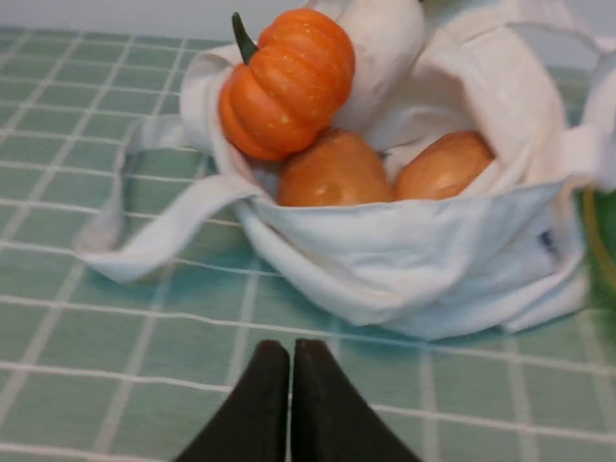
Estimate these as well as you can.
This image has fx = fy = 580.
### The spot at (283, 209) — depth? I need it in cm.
26.4 centimetres.

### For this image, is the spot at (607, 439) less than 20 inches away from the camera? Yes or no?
Yes.

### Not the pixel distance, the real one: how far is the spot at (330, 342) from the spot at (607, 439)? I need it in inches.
5.5 inches.

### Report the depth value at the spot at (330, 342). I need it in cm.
29.5 centimetres.

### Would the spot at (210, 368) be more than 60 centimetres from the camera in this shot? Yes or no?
No.

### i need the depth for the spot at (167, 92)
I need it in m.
0.455 metres.

